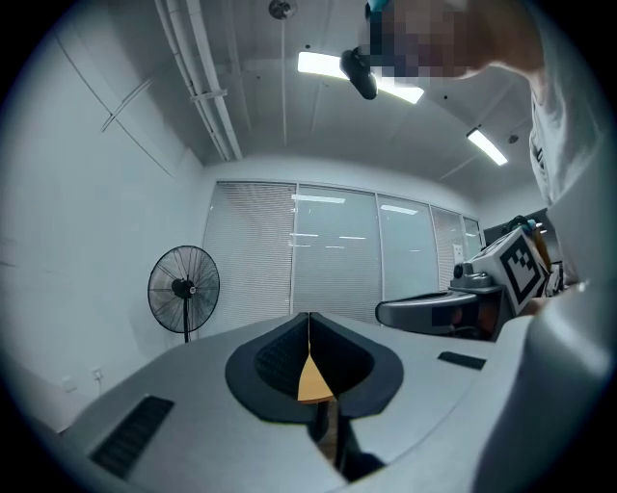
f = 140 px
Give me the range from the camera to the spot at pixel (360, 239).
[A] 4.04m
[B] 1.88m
[B] 1.88m
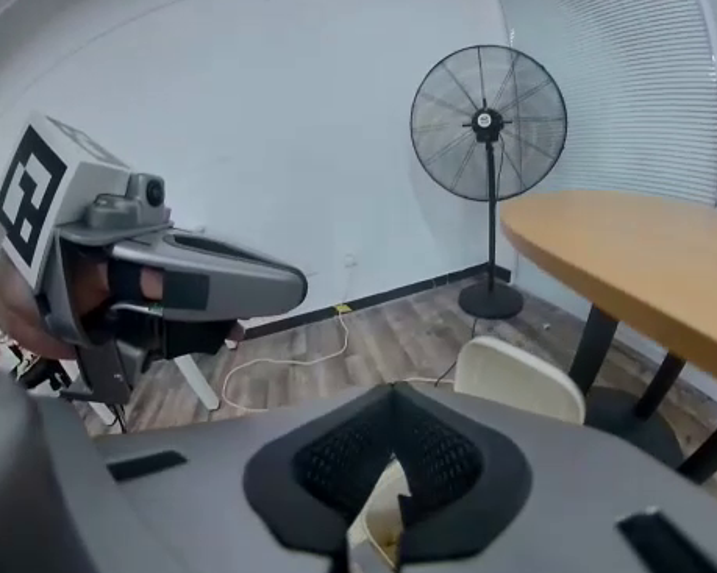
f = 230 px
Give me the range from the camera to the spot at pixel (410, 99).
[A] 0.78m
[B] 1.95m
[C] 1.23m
[C] 1.23m
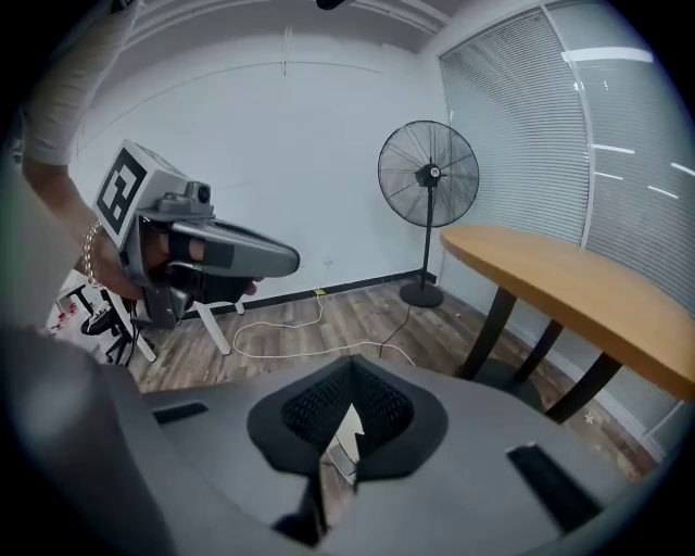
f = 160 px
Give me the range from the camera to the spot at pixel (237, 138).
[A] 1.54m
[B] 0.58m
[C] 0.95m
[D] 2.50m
[C] 0.95m
